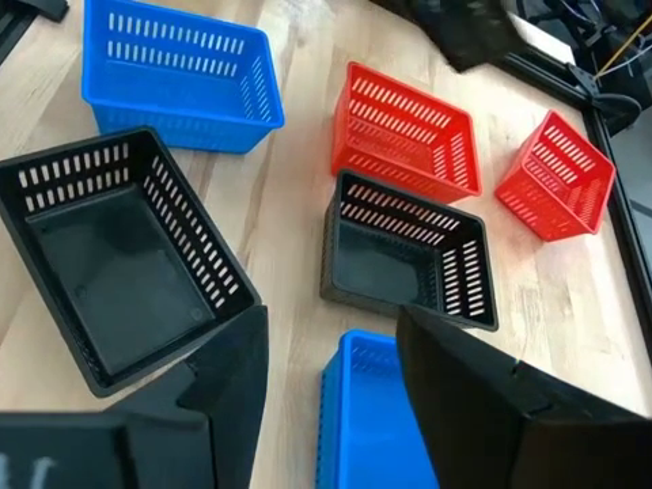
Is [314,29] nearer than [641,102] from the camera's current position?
Yes

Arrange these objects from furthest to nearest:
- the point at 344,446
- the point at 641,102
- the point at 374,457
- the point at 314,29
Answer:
1. the point at 641,102
2. the point at 314,29
3. the point at 374,457
4. the point at 344,446

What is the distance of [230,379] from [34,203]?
0.287 m

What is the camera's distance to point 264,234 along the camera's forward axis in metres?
0.372

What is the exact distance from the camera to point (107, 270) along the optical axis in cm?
29.8

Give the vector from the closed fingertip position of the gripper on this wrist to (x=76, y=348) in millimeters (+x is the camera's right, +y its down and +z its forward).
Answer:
(-135, 36, 115)

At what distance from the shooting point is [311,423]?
319 millimetres

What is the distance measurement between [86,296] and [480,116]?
0.527 m

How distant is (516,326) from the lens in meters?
0.457

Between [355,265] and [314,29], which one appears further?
[314,29]

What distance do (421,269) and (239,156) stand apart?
20.2 centimetres

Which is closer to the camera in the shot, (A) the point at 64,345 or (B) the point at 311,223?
(A) the point at 64,345

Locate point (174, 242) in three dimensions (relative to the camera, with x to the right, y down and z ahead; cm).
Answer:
(-11.4, -0.1, 32.5)

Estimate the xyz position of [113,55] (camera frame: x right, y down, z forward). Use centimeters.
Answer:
(-18.5, -16.4, 36.9)

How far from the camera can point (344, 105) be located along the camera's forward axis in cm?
42.0

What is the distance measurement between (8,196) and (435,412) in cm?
28.7

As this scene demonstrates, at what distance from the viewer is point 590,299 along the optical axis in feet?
1.738

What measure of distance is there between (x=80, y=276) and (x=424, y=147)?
1.252ft

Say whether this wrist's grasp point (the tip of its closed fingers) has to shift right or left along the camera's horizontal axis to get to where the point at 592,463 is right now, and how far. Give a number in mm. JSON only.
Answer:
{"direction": "right", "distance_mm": 26}

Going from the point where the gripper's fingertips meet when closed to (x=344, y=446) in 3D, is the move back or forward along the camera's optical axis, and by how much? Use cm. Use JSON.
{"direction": "forward", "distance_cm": 14.7}

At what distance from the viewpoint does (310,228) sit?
39.7 centimetres

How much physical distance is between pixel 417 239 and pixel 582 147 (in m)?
0.301

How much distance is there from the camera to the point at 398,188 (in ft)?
1.284

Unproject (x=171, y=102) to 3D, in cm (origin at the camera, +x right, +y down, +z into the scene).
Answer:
(-13.9, -12.7, 38.8)

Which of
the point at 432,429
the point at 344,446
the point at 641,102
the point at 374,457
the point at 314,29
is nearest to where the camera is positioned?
the point at 432,429

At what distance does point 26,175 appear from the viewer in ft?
0.865

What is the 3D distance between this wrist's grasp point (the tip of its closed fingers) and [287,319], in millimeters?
243
